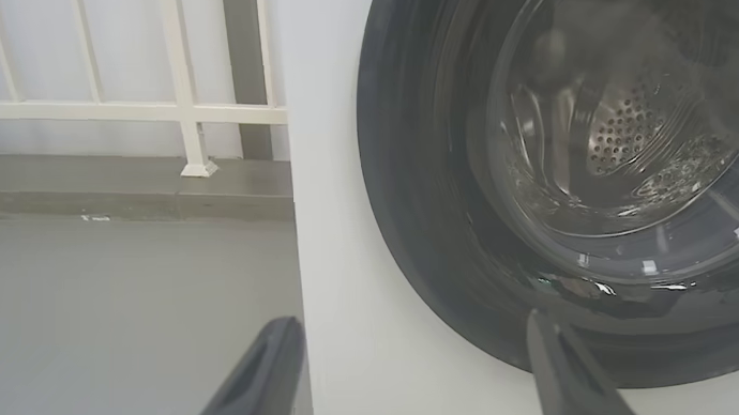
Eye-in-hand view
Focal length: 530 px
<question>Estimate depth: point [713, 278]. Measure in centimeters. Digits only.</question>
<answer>44.3</answer>
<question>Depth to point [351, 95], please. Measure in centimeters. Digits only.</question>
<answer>40.8</answer>
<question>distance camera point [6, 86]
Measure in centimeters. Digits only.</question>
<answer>137.9</answer>
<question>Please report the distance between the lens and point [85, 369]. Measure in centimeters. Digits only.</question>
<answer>85.0</answer>
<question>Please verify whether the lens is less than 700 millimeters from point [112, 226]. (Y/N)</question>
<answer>N</answer>
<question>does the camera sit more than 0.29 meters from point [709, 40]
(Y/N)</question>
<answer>Y</answer>
